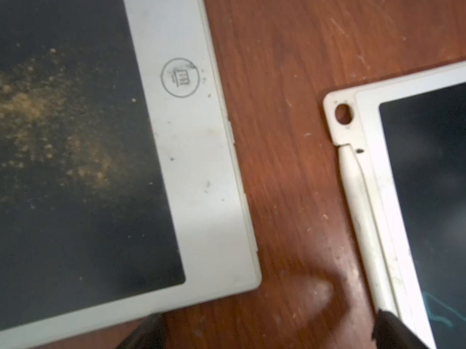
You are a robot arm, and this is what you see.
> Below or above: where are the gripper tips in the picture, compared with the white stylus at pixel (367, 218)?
In the picture, the gripper tips are below the white stylus at pixel (367, 218).
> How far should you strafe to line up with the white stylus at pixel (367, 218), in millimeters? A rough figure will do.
Close to 38 mm to the right.
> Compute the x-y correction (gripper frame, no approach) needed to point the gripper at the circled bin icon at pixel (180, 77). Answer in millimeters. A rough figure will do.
Move the gripper 33 mm to the left and 76 mm up.
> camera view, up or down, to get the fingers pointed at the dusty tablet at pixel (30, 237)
Shift up.
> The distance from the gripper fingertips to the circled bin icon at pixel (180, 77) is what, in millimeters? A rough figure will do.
roughly 91 mm
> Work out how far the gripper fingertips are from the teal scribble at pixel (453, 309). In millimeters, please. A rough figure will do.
80 mm away.
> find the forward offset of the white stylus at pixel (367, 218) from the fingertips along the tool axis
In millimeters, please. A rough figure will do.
Approximately 22 mm.
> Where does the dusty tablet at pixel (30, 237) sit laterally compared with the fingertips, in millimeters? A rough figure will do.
About 83 mm to the left.
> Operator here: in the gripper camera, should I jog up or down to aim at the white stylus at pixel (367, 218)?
Shift up.
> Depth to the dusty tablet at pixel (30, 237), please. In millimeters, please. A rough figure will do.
88 mm or so.
